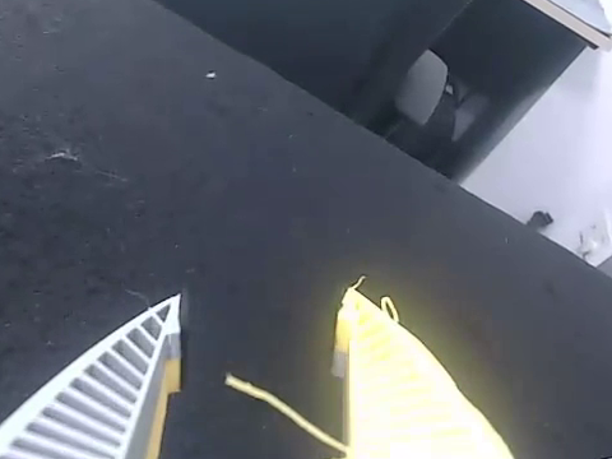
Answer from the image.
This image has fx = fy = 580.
> Measure how much further back the point at (508, 92) is relative to the point at (440, 296). (in inches)
54.0
> Find the distance between the point at (343, 47) and the camera. (in inches)
28.7
> Which one is closer to the lens, the point at (237, 189) or the point at (593, 231), in this image?
point at (237, 189)
> How far is it from the point at (508, 92) over to the point at (343, 47) in inches?
44.7
> How far off is the point at (408, 47) from whoever took this picture in inches?
28.5
> depth from camera for the point at (505, 125)
(in inches)
69.9
> From the point at (593, 231), how far is the point at (505, 125) in inches?
15.1
